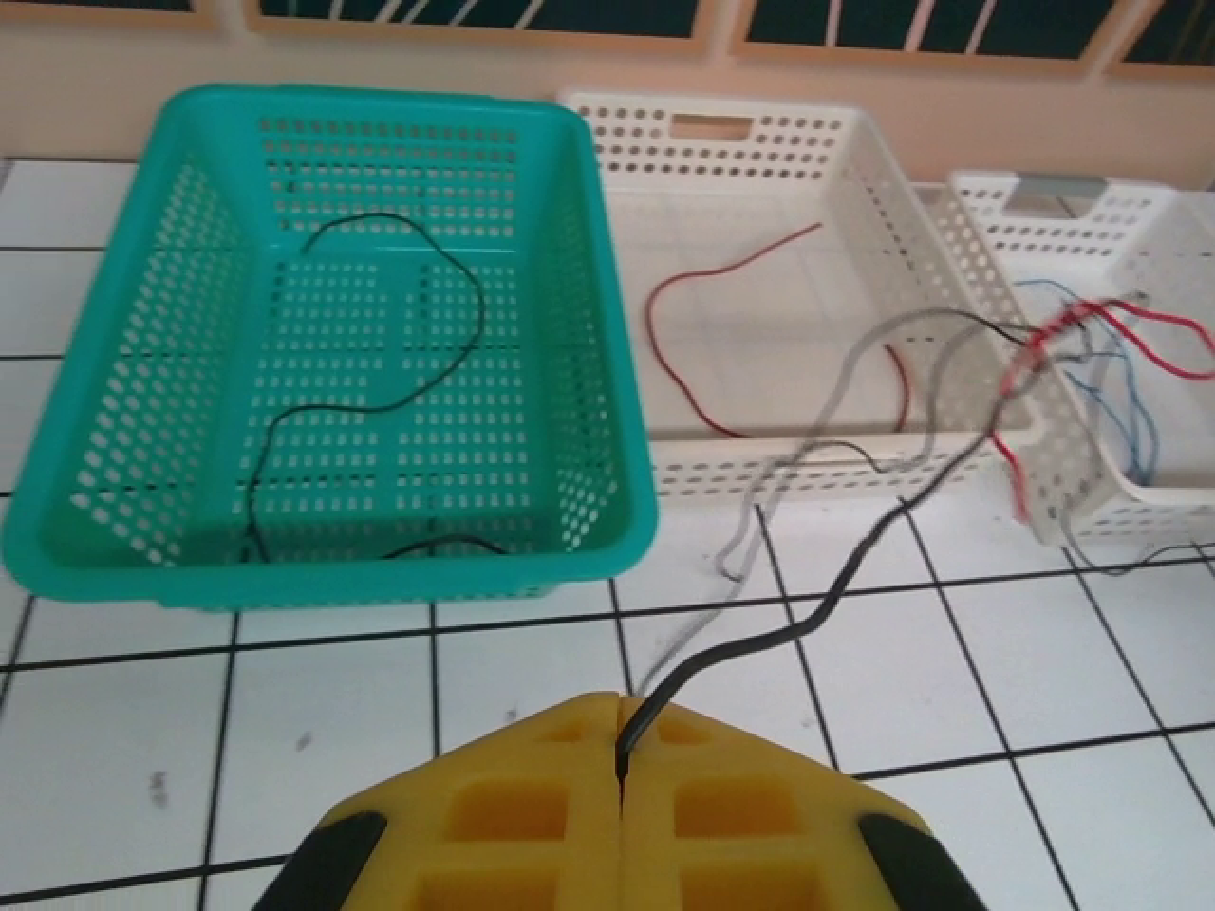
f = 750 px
**Question:** Planning a pinch grasp on the teal basket seen at column 217, row 323: how wide is it? Reply in plain English.
**Answer:** roughly 260 millimeters

**Question:** Seen from the camera, which is farther off, the teal basket seen at column 217, row 323 or the white basket seen at column 710, row 179? Reply in plain English.
**Answer:** Farther: the white basket

**Question:** Estimate the distance that separates the white basket seen at column 710, row 179 and the teal basket seen at column 217, row 323. Reply in plain English.
**Answer:** Estimated: 399 millimeters.

